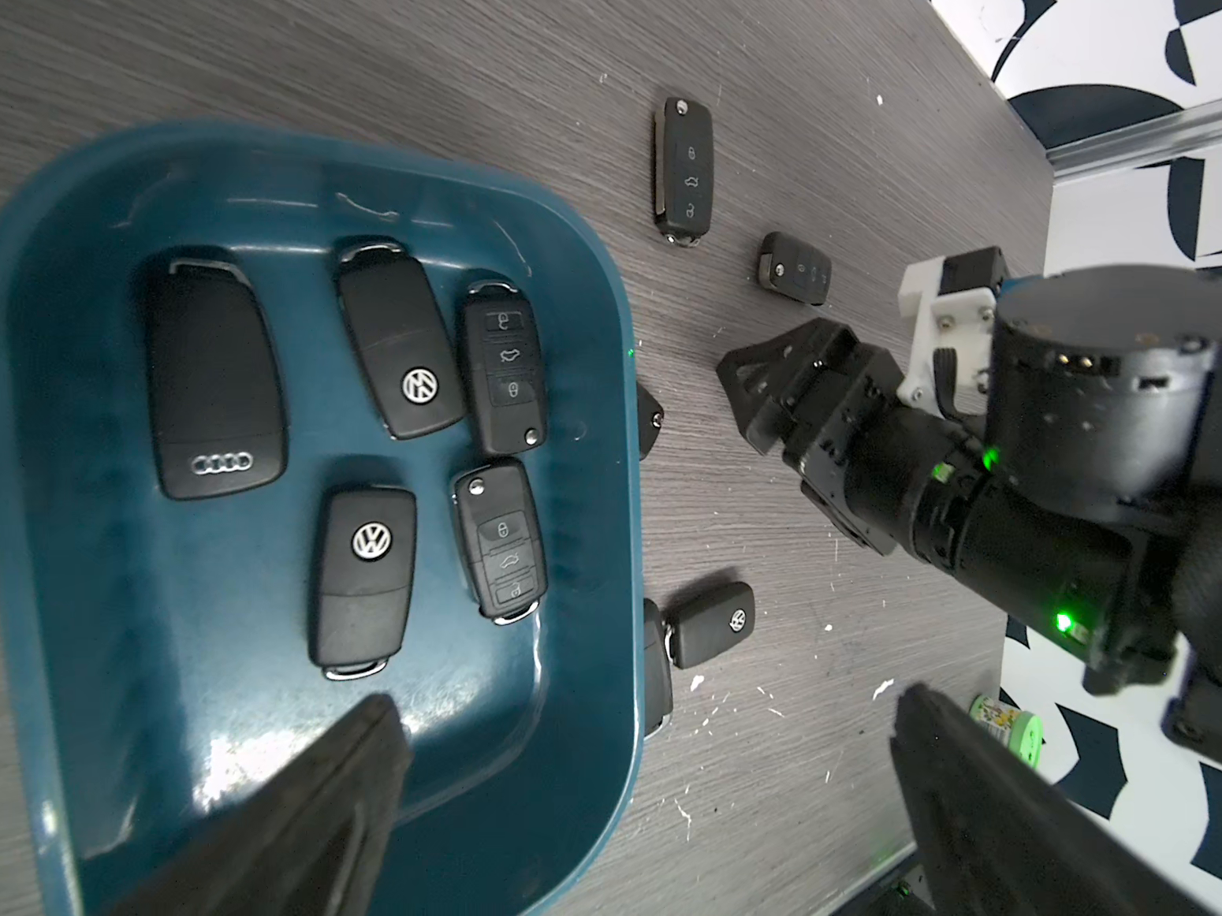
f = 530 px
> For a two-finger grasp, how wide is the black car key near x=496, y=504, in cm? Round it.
3 centimetres
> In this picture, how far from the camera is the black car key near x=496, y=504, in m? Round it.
0.22 metres
